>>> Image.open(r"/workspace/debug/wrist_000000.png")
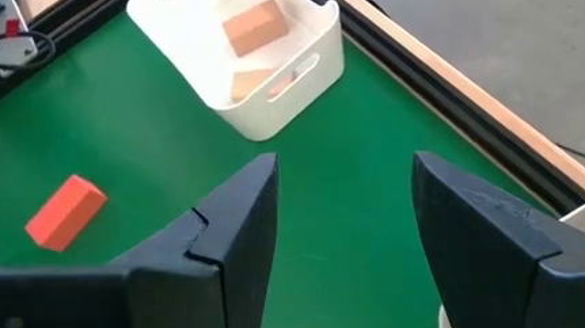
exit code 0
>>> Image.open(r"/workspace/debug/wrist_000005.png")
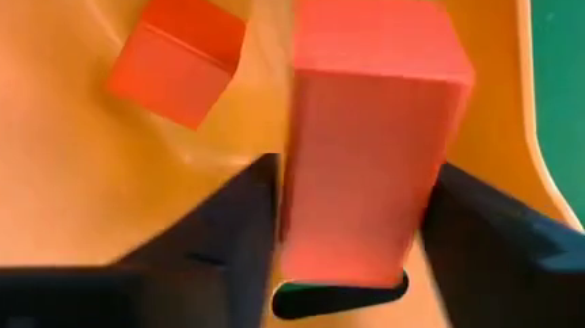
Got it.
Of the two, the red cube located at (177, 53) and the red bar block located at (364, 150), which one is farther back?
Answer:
The red cube
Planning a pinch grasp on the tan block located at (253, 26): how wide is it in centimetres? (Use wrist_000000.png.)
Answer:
4.0 centimeters
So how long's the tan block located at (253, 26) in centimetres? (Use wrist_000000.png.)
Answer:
5.8 centimeters
